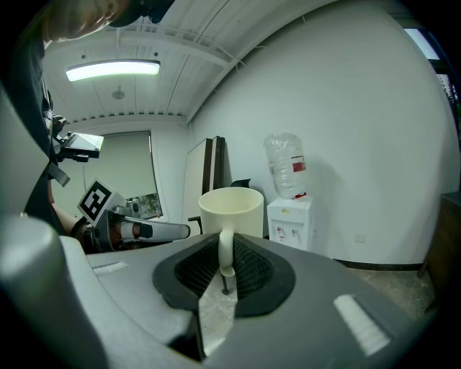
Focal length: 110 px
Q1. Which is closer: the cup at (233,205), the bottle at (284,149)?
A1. The cup.

